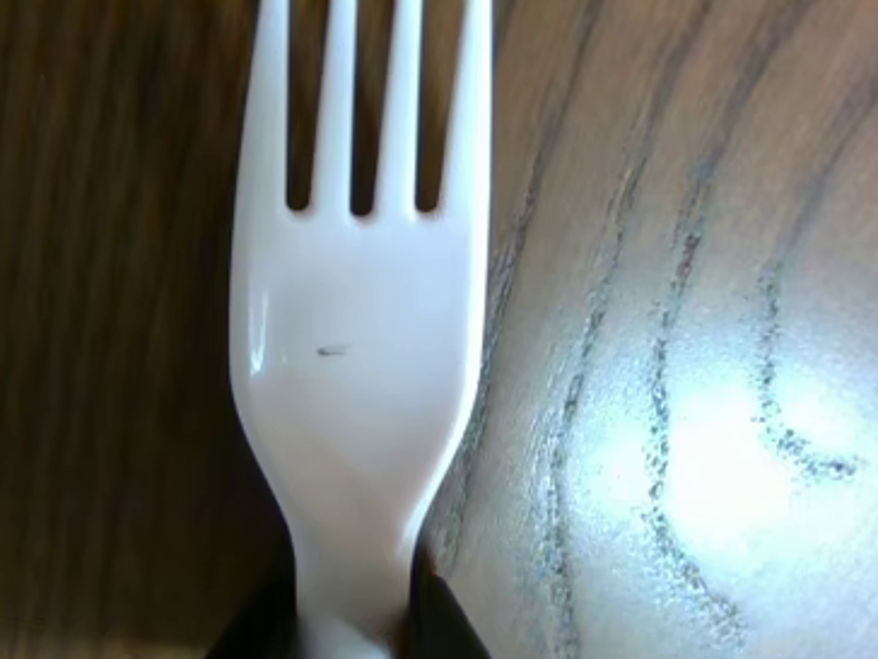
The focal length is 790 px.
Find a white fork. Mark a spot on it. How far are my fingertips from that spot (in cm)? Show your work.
Where the fingertips would meet: pixel (343, 639), depth ≈ 9.5 cm
White fork: pixel (355, 290), depth ≈ 7.8 cm
Forward = object depth - fingertip depth = 7.8 - 9.5 = -1.7 cm
Right of the fingertips ≈ 0.1 cm
Down from the fingertips ≈ -4.1 cm
Total distance = √(forward² + right² + down²) = √((-1.7)² + 0.1² + (-4.1)²) = 4.4 cm
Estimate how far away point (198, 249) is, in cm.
8.0
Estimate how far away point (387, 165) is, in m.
0.076
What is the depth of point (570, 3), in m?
0.072
